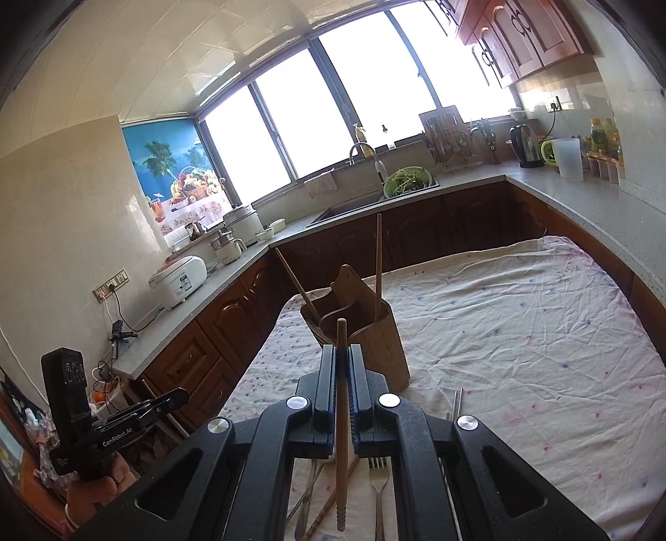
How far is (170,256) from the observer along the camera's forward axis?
57.20 inches

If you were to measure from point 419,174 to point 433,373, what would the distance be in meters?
1.302

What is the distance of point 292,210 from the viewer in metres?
2.004

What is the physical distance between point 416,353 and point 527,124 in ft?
6.103

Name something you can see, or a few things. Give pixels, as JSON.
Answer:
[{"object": "wooden chopstick", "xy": [341, 416]}]

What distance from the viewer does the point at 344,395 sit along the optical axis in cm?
11.2

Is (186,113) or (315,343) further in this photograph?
(186,113)

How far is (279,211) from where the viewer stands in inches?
80.80

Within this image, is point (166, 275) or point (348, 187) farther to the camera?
point (348, 187)

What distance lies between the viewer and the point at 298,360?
0.504m

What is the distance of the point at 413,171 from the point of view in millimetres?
1376

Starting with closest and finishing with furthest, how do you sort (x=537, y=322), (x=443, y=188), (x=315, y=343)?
(x=537, y=322), (x=315, y=343), (x=443, y=188)

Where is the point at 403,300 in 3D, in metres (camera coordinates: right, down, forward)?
(0.140, 0.032, 0.537)

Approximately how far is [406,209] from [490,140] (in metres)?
0.749

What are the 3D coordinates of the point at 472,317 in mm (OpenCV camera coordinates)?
(235, 57, 406)

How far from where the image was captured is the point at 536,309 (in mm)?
341

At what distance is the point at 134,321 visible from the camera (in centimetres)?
113.9

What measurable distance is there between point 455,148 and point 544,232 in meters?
0.857
